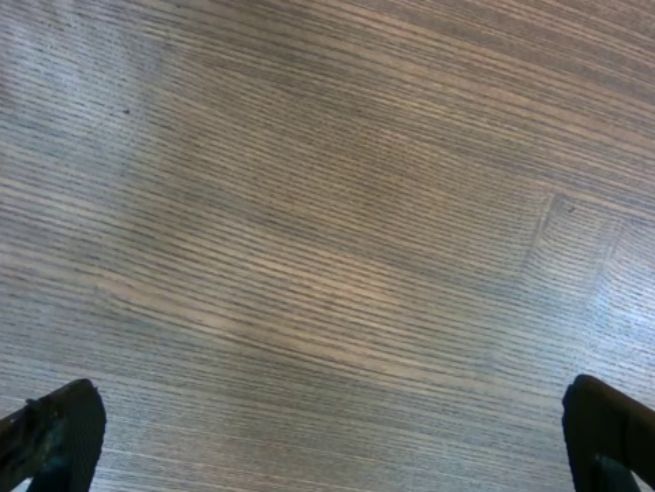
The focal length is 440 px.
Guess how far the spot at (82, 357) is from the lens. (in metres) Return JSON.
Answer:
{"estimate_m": 0.173}
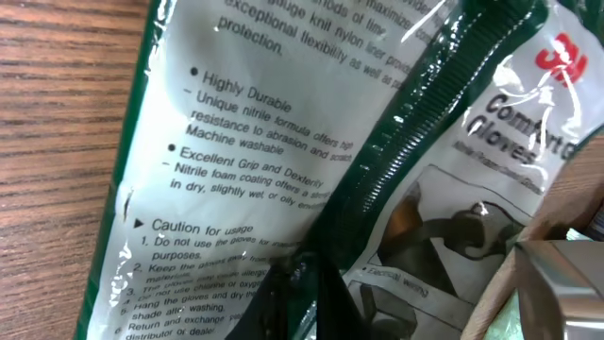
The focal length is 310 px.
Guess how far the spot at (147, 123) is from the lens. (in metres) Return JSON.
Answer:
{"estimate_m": 0.068}
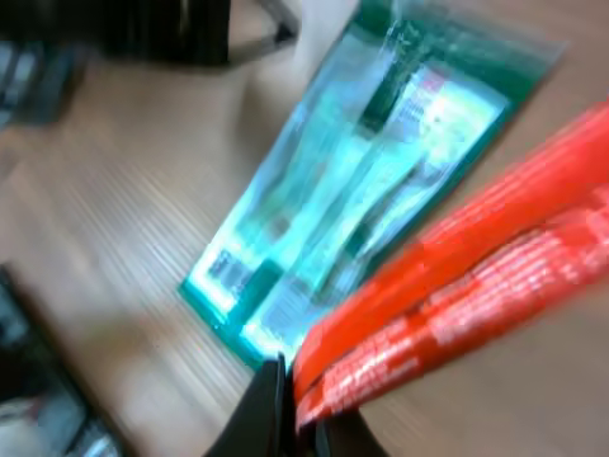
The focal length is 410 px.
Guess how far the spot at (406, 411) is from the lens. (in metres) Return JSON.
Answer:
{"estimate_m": 0.286}
